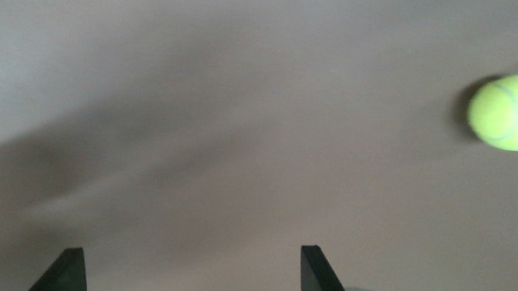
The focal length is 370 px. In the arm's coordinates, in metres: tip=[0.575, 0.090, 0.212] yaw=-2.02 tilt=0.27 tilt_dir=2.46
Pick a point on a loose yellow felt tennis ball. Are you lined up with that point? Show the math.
Loose yellow felt tennis ball: pixel (494, 111)
Where the gripper would land: (217, 101)
Error right in the picture ≈ 0.239 m
Error up in the picture ≈ 0.005 m (measured parallel to the ground, though from here the point appears below the landing spot)
Picture right, in the arm's axes = (cos(yaw), sin(yaw)) = (cos(-2.02), sin(-2.02)) = (-0.434, -0.901)
Picture up, in the arm's axes = (-sin(yaw), cos(yaw)) = (0.901, -0.434)
Move = error right × picture right + error up × picture up = 0.239 × (-0.434, -0.901) + 0.005 × (0.901, -0.434) = (-0.099, -0.218) m
Goal = tip + move = (0.575, 0.090) + (-0.099, -0.218) = (0.476, -0.128) m
Length of the move = √((-0.099)² + (-0.218)²) = 0.239 m
Lined up (within 0.02 m)? 0.239 ≥ 0.02, so no
